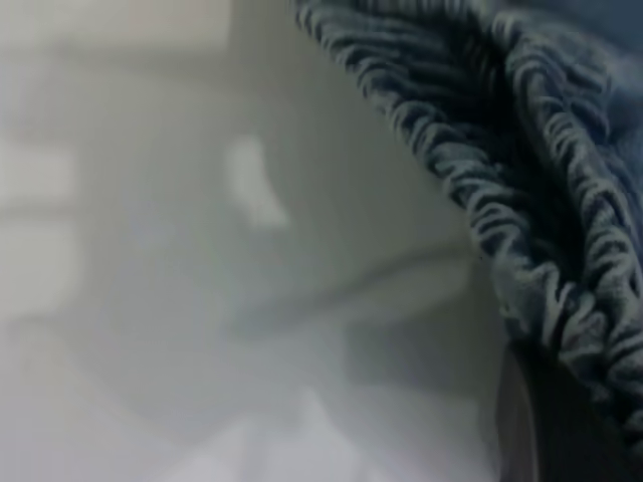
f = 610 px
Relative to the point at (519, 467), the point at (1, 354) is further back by 3 inches.
